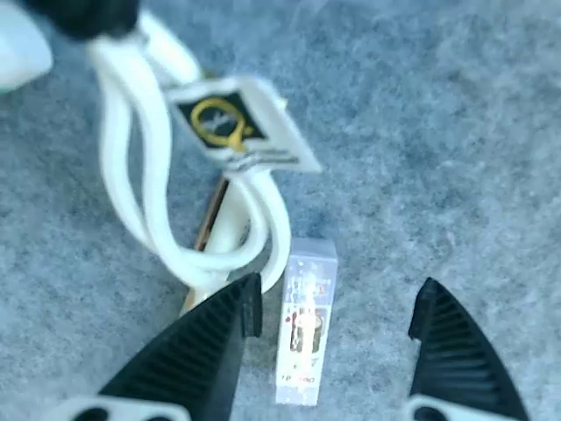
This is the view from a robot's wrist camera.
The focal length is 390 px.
how far between the point at (352, 213) and the small tag at (232, 123) -> 6.3 cm
Need to know if the small tag at (232, 123) is further from the camera than the point at (529, 90). Return a boolean. -> False
The point at (320, 343) is how far from the point at (327, 117)? -> 7.5 cm
Do you think the point at (151, 389) or the point at (42, 32) is closer to the camera? -> The point at (151, 389)
Tell me the distance from the viewpoint to the point at (320, 343). -> 13.4 cm
